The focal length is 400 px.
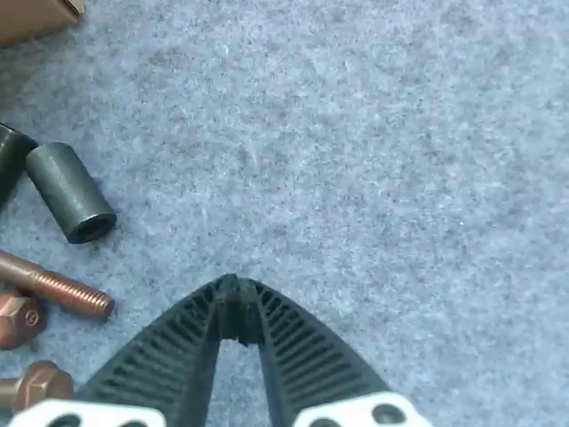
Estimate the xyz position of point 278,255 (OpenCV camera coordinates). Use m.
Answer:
(-0.004, 0.016, 0.148)

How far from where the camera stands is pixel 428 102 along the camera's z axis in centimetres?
15.0

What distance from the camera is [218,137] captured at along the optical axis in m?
0.158

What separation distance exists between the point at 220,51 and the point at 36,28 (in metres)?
0.076

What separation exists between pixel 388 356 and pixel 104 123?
142mm

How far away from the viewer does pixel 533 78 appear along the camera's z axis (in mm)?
147

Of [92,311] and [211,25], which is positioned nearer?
[92,311]

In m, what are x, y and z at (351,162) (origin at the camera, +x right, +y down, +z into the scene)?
(0.023, -0.019, 0.148)

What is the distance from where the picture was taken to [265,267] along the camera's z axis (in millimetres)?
146

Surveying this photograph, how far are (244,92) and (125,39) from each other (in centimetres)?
5.7

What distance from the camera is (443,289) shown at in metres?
0.140

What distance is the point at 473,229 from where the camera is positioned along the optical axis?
0.142 m

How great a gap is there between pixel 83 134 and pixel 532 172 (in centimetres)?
17.2

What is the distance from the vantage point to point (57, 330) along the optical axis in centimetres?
14.7

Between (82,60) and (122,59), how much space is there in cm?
1.8

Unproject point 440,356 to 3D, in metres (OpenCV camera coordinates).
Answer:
(0.051, 0.049, 0.138)

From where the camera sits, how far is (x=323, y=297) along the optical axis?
5.62 inches

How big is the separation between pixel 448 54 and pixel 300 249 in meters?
0.092

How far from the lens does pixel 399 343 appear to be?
13.8 centimetres
